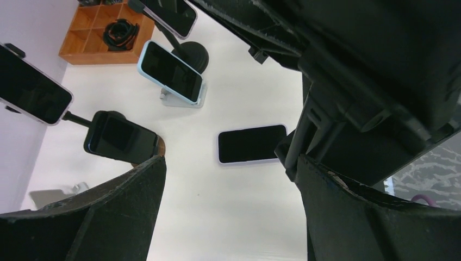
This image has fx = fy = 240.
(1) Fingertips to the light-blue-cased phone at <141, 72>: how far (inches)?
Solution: Approx. 13.9 inches
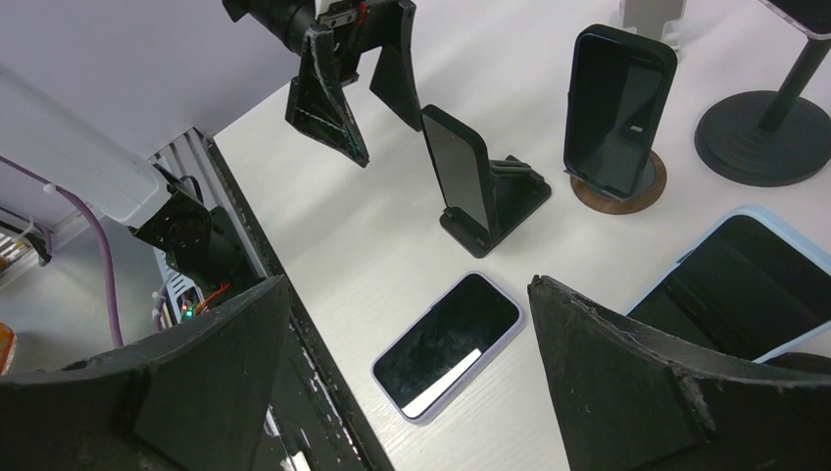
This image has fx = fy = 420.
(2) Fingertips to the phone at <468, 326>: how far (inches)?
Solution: Approx. 10.8 inches
